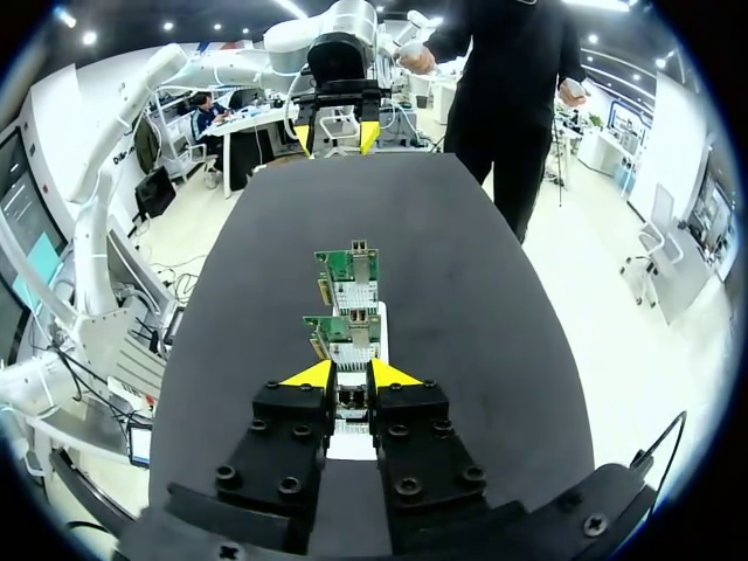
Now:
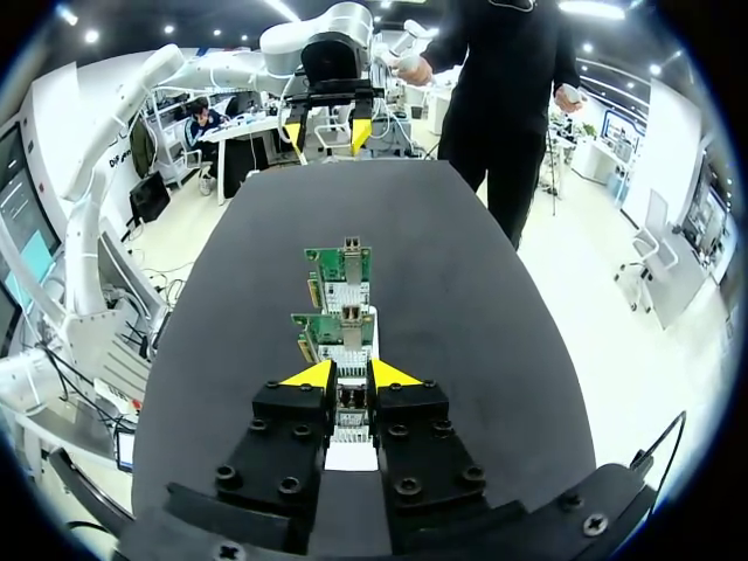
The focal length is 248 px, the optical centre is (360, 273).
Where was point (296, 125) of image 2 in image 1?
[304, 127]
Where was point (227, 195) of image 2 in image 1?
[233, 188]
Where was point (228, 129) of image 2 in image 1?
[232, 122]
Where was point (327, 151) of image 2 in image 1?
[333, 142]
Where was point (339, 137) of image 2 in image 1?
[344, 128]
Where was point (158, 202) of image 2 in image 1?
[164, 197]
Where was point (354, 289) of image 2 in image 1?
[363, 288]
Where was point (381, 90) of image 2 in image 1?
[388, 89]
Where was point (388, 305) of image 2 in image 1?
[397, 301]
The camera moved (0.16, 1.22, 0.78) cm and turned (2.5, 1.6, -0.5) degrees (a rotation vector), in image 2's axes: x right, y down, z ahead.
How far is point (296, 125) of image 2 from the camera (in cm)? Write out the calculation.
Match in image 1: (304, 127)
Lens distortion: too large to triangulate
Depth ≈ 25.4 cm
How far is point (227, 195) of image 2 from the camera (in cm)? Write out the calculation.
Match in image 1: (233, 188)
Lens distortion: too large to triangulate
Depth ≈ 229.2 cm
